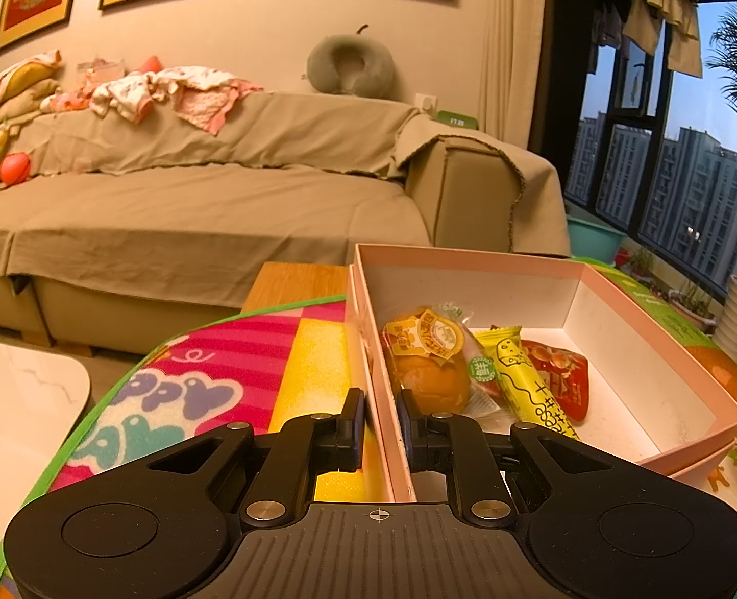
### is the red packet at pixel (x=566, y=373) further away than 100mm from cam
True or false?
true

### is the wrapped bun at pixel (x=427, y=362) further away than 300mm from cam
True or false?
false

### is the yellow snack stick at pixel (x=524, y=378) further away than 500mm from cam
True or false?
false

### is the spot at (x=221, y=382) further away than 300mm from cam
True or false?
false

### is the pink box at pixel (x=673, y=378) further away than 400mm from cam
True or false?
false

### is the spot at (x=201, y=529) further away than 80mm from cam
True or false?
false

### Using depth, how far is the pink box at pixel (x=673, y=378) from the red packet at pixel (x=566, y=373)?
About 77mm apart.

